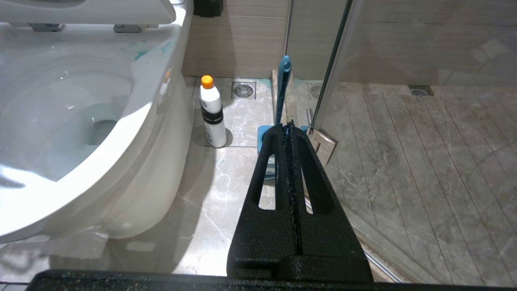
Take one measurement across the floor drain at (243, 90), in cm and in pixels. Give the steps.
Physical size ≈ 9.4 cm
Edge pixels: (232, 90), (255, 90)
Apparent size = 255 − 232 = 23 px
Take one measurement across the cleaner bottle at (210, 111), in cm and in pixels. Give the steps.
Physical size ≈ 6.1 cm
Edge pixels: (202, 113), (222, 109)
Apparent size = √((222 − 202)² + (113 − 109)²) = 20 px
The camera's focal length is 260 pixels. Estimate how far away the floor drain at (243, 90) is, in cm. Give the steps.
Distance from the camera = focal length × physical size / apparent size = 260 × 9.4 / 23 = 106.3 cm
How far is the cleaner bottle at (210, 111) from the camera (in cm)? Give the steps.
Distance from the camera = focal length × physical size / apparent size = 260 × 6.1 / 20 = 79.3 cm
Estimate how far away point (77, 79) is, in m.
0.594
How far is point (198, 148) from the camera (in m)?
0.904
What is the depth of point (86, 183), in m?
0.366
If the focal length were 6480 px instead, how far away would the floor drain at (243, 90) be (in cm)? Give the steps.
Distance from the camera = focal length × physical size / apparent size = 6480 × 9.4 / 23 = 2648.3 cm
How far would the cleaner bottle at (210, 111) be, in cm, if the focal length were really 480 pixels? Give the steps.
Distance from the camera = focal length × physical size / apparent size = 480 × 6.1 / 20 = 146.4 cm
